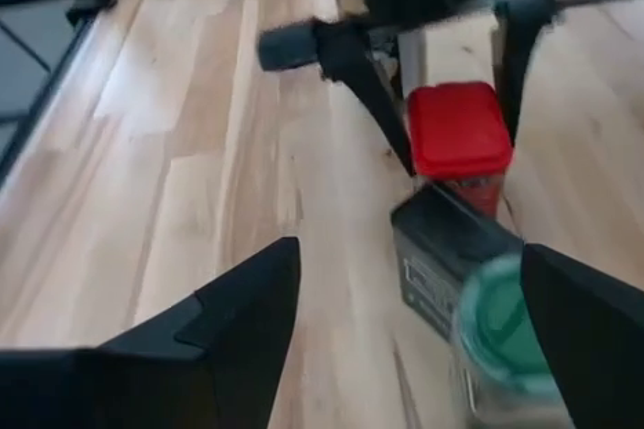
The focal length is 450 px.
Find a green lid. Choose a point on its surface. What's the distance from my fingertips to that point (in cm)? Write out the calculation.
Where the fingertips would meet: pixel (415, 260), depth ~ 10.9 cm
Green lid: pixel (497, 333), depth ~ 13.2 cm
Forward = object depth - fingertip depth = 13.2 - 10.9 = 2.3 cm
Right of the fingertips ~ 2.7 cm
Down from the fingertips ~ 2.6 cm
Straight-line distance = sqrt(forward**2 + right**2 + down**2) = sqrt(2.3**2 + 2.7**2 + 2.6**2) = 4.4 cm
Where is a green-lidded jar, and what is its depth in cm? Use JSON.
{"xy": [502, 378], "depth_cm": 12.4}
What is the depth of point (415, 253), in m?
0.195
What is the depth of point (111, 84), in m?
0.439
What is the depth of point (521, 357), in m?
0.127
